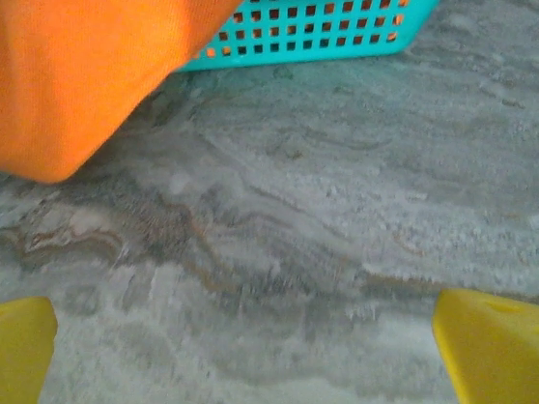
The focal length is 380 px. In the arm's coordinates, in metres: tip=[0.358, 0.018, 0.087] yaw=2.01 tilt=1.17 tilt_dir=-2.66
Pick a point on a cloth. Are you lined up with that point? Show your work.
Cloth: at (48, 36)
Spot straight below the gripper: (256, 381)
Error right in the image ≈ -0.076 m
Error up in the image ≈ 0.108 m
Image right, in the arm's axes = (cos(yaw), sin(yaw)) = (cos(2.01), sin(2.01)) = (-0.425, 0.905)
Image up, in the arm's axes = (-sin(yaw), cos(yaw)) = (-0.905, -0.425)
Move = error right × image right + error up × image up = -0.076 × (-0.425, 0.905) + 0.108 × (-0.905, -0.425) = (-0.065, -0.115) m
Goal = tip + move = (0.358, 0.018) + (-0.065, -0.115) = (0.293, -0.097) m
Distance to move = √((-0.065)² + (-0.115)²) = 0.132 m
Lined up (within 0.02 m)? 0.132 ≥ 0.02, so no
